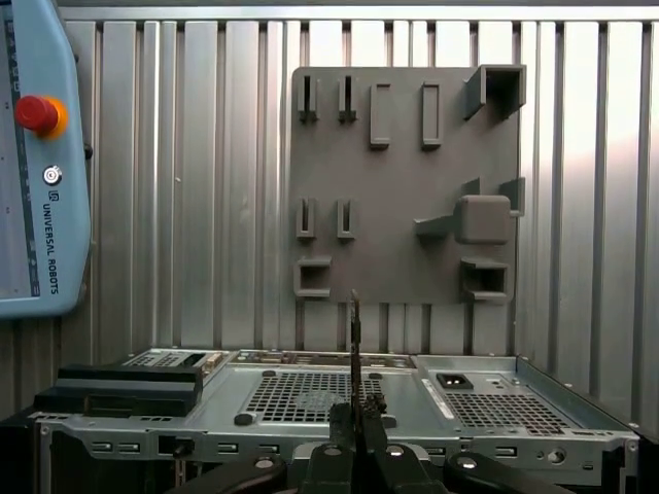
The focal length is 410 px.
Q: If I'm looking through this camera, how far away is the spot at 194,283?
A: 15.2 inches.
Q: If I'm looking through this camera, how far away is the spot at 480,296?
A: 13.3 inches.
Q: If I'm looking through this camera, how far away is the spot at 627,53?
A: 14.8 inches.
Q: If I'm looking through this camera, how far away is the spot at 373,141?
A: 14.2 inches.
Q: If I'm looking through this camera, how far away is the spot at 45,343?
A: 15.4 inches.
